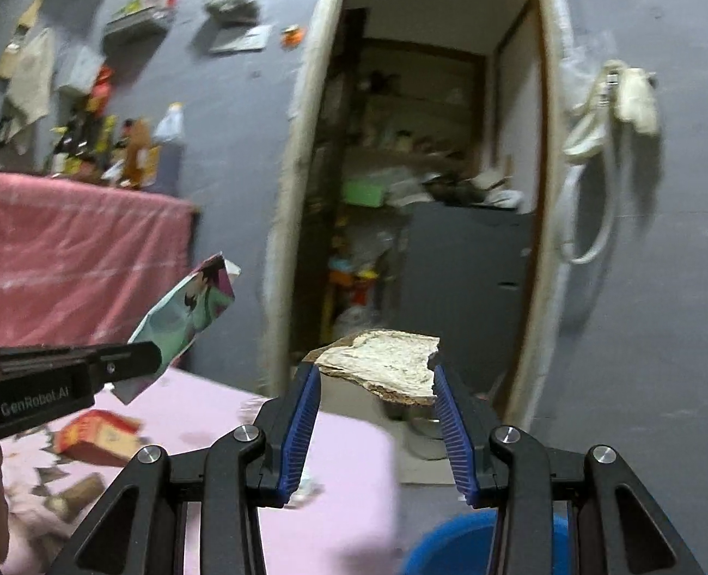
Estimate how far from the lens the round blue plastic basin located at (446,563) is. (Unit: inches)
That's 10.8 in.
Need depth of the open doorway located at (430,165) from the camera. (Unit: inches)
Estimated at 77.1 in.
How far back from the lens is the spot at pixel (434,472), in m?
It's roughly 0.941 m from the lens.
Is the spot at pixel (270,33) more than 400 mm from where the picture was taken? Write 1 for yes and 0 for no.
1
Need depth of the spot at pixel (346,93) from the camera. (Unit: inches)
It's 59.6 in away.
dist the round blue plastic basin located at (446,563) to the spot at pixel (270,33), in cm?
Just about 116.8 cm.
